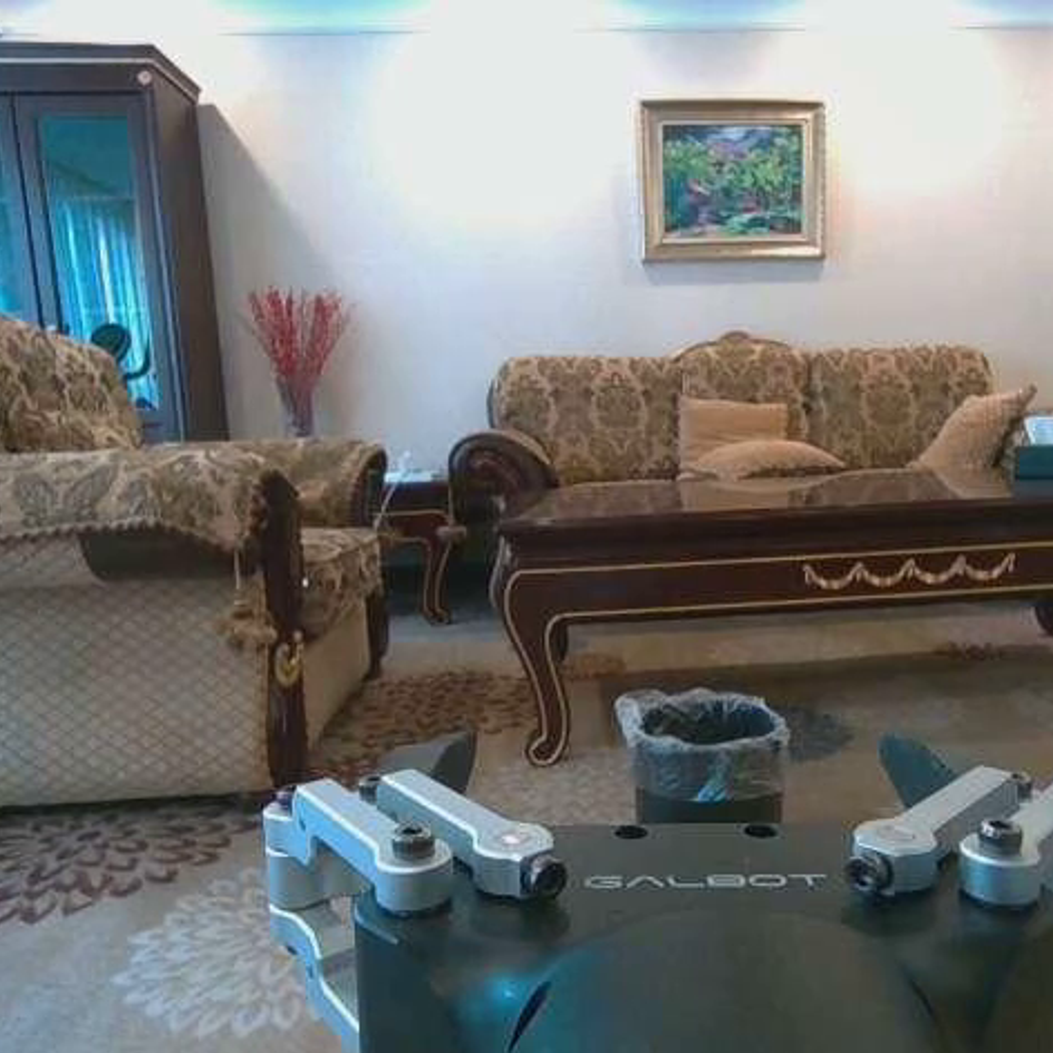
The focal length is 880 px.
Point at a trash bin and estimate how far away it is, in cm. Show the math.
Pixel: (728, 752)
Endpoints: (632, 756), (784, 756)
Apparent size = 784 − 632 = 152 px
True size ≈ 21.0 cm
Depth = focal length × true size ÷ apparent size = 880 × 21.0 ÷ 152 = 121.6 cm
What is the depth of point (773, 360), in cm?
365.1
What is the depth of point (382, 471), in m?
2.518
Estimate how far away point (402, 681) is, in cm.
247.1
